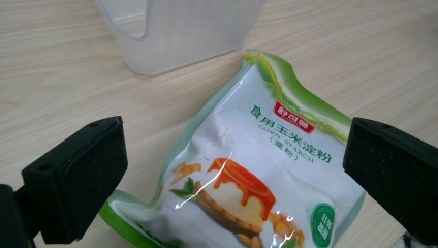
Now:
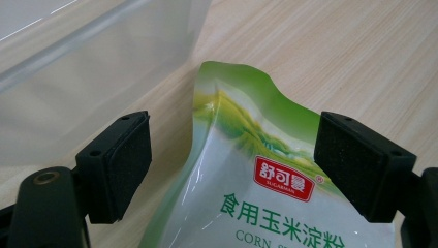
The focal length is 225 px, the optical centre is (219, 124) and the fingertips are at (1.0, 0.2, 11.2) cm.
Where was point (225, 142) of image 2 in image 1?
[259, 78]
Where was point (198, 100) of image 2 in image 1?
[247, 55]
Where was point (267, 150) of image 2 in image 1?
[284, 102]
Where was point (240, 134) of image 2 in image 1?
[268, 81]
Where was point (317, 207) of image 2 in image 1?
[315, 138]
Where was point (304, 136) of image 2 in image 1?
[311, 106]
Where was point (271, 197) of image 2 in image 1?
[283, 122]
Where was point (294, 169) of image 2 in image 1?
[302, 118]
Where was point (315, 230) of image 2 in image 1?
[312, 146]
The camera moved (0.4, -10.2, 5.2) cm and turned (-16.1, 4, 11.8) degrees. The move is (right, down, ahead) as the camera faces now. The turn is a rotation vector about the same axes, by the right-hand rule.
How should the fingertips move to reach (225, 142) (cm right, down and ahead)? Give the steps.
Same point in image 1: (259, 78)
Lens distortion: small
Corrected for the turn = (259, 78) rotated by (16.1, -4, -11.8) degrees = (228, 1)
Shift in y = 1 - 142 = -141 px
Pixels from centre = 1 - 124 = -123 px
Depth = (focal length * move down - pixels from centre * move ahead) / shift = (225 * (-10.2) - (-123) * 5.2) / (-141) = (-2295 - (-639.6)) / (-141) = -1655.4 / (-141) = 11.7 cm
Right of the camera = (x - centre x) * depth / focal length = (225 - 219) * 11.7 / 225 = 0.3 cm
Down from the camera = (y - centre y) * depth / focal length = (142 - 124) * 11.7 / 225 = 0.9 cm
From the fingertips = (right, down, depth) - fingertips = (0.3, 0.9, 11.7) - (1.0, 0.2, 11.2) = (-0.7, 0.7, 0.5) cm
Would closing now pinch that exact spot? yes
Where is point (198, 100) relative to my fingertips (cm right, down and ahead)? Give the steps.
Same point in image 1: (247, 55)
Lens distortion: small
Corrected for the turn = (247, 55) rotated by (16.1, -4, -11.8) degrees = (210, -25)
Shift in y = -25 - 100 = -125 px
Pixels from centre = -25 - 124 = -149 px
Depth = (focal length * move down - pixels from centre * move ahead) / shift = (225 * (-10.2) - (-149) * 5.2) / (-125) = (-2295 - (-774.8)) / (-125) = -1520.2 / (-125) = 12.2 cm
Right of the camera = (x - centre x) * depth / focal length = (198 - 219) * 12.2 / 225 = -1.1 cm
Down from the camera = (y - centre y) * depth / focal length = (100 - 124) * 12.2 / 225 = -1.3 cm
From the fingertips = (right, down, depth) - fingertips = (-1.1, -1.3, 12.2) - (1.0, 0.2, 11.2) = (-2.1, -1.5, 1.0) cm
Would closing now pinch that exact spot? maybe
